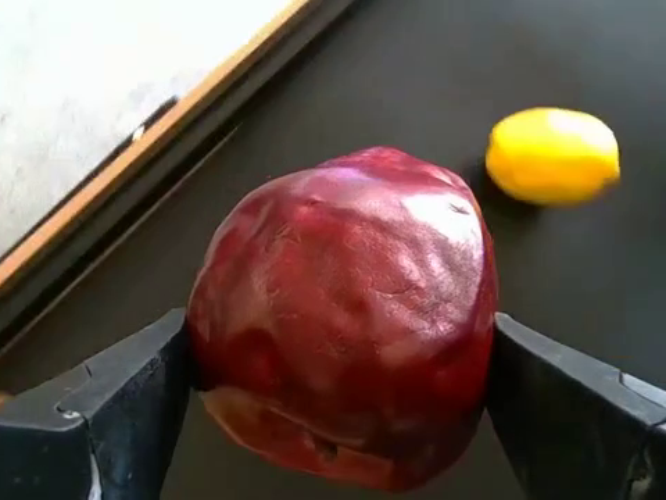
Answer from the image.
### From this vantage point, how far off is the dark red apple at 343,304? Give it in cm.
8.2 cm

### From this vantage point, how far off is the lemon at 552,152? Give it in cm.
23.6 cm

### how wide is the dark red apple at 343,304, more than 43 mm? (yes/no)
yes

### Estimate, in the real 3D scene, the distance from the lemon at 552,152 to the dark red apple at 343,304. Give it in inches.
8.3 in

